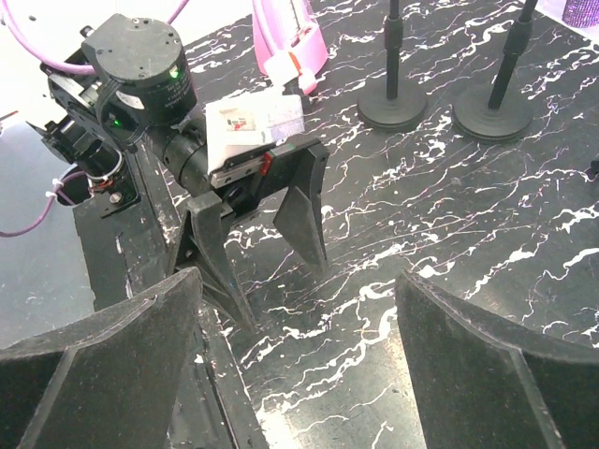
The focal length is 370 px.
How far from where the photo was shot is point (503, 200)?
472 mm

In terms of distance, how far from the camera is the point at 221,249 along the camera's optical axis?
261 millimetres

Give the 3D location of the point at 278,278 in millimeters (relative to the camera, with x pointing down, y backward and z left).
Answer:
(65, -477, 28)

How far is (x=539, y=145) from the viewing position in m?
0.502

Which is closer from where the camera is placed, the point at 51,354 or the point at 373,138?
the point at 51,354

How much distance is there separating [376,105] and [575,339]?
401 millimetres

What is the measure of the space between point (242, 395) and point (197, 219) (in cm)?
27.3

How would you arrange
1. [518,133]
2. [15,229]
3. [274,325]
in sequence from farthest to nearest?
[15,229]
[518,133]
[274,325]

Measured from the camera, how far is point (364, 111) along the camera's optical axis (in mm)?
574

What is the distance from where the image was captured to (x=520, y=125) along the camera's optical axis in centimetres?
50.6

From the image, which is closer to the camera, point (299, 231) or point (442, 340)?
point (442, 340)

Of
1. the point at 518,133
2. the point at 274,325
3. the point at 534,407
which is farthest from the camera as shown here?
the point at 518,133

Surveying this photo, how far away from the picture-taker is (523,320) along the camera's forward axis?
0.399 meters

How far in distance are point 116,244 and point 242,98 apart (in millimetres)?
424

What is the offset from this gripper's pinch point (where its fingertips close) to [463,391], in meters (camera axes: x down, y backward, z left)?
(0.019, 0.063, -0.040)

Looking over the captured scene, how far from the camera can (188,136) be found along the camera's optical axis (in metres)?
0.299

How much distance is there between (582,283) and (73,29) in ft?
1.847

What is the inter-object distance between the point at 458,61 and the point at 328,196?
0.335 meters

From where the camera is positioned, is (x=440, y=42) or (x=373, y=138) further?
(x=440, y=42)

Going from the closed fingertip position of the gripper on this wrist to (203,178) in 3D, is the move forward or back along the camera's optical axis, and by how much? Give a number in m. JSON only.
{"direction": "forward", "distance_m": 0.134}

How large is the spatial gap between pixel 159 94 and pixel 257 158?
81 millimetres

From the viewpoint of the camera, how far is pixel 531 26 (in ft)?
1.368

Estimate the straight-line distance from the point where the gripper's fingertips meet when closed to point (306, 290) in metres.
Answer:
0.319

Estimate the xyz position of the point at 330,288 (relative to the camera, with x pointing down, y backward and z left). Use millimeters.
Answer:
(75, -458, -38)

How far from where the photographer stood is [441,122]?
552 millimetres

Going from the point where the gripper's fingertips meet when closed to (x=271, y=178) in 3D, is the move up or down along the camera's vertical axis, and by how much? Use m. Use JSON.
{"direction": "up", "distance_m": 0.061}

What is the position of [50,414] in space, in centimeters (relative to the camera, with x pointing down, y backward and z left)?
(3.1, -6.1, 4.2)
